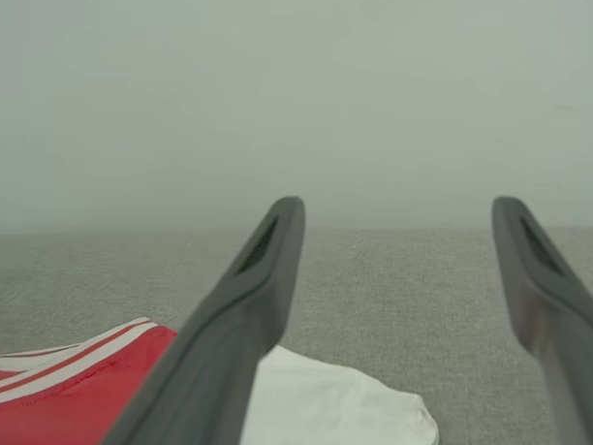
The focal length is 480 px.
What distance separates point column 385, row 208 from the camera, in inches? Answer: 24.7 in.
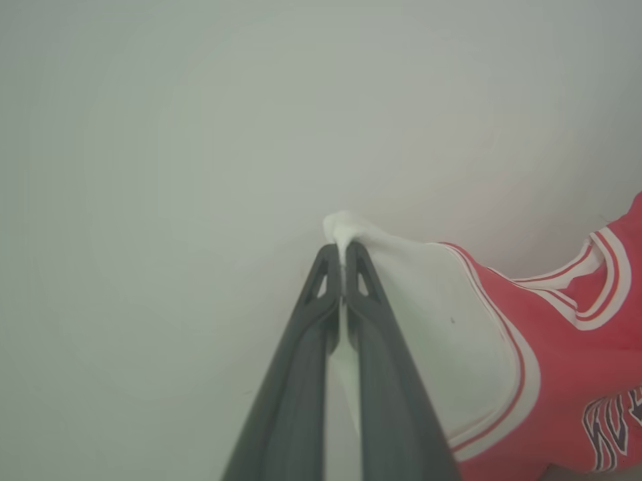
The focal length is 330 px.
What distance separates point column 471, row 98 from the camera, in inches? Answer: 10.9 in.
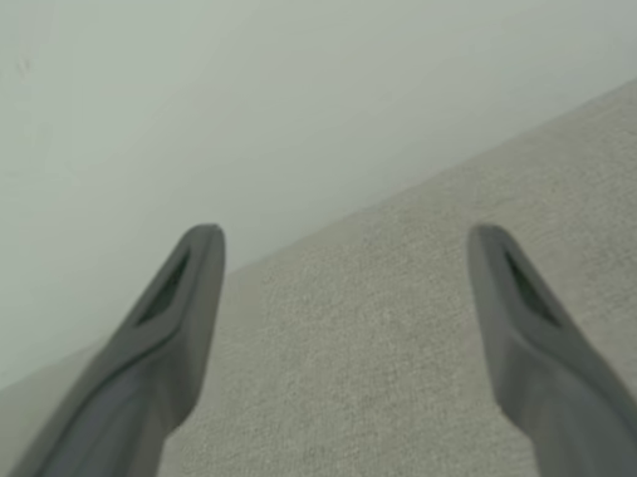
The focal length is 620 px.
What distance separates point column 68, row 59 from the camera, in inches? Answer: 25.7 in.
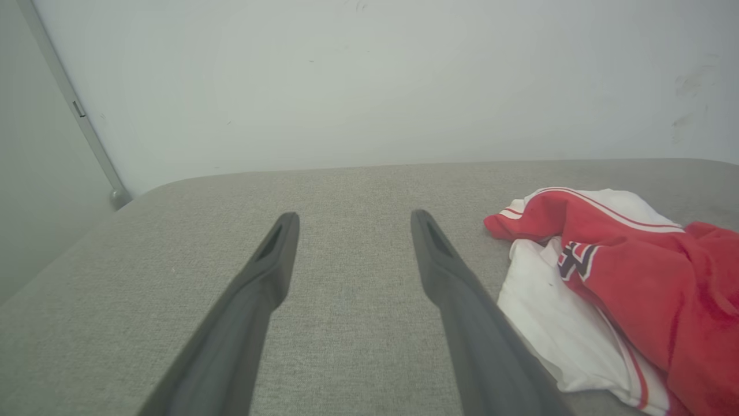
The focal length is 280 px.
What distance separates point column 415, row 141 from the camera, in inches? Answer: 26.2 in.
